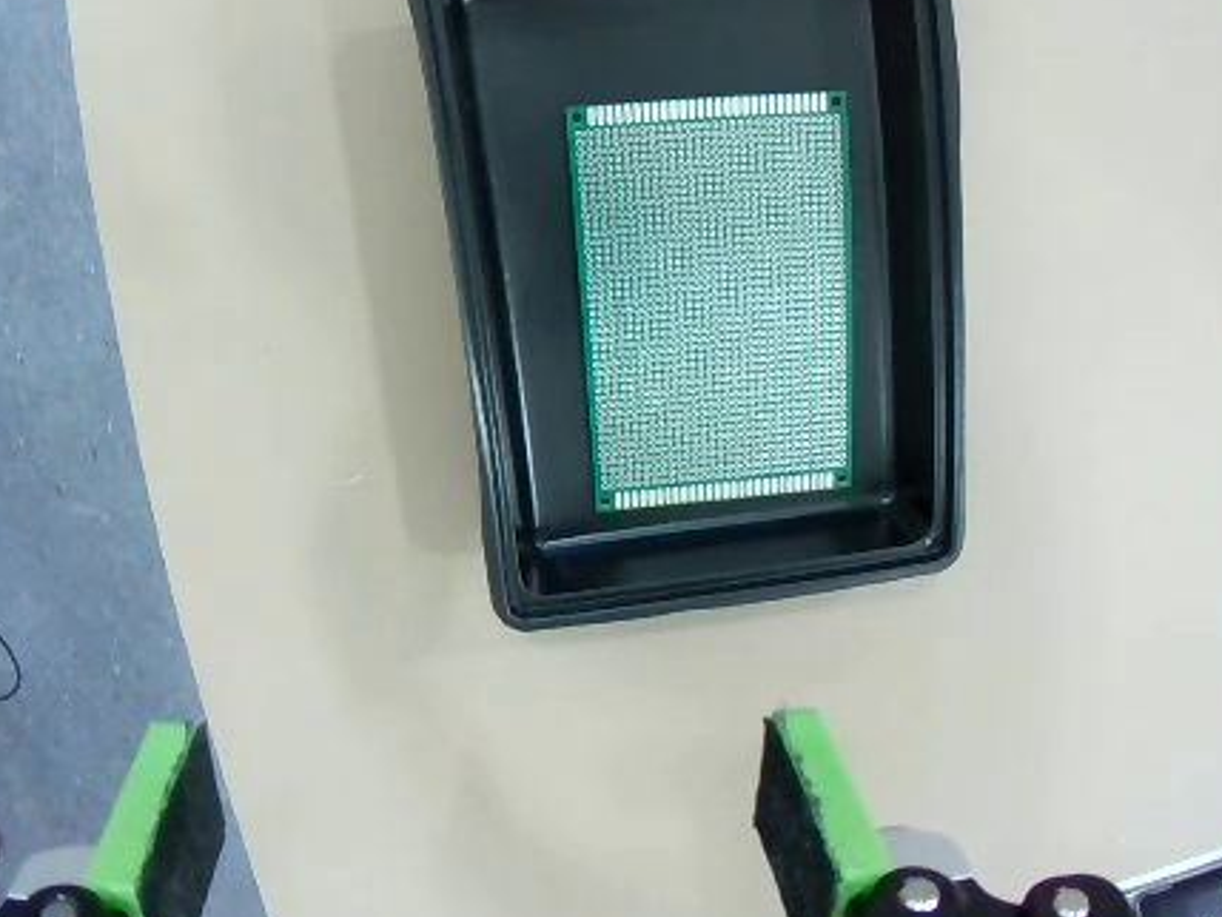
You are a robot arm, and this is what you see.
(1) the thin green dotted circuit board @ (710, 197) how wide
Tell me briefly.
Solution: It's about 79 millimetres across.
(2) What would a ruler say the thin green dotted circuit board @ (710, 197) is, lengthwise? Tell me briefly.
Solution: I'd put the thin green dotted circuit board @ (710, 197) at 119 millimetres.
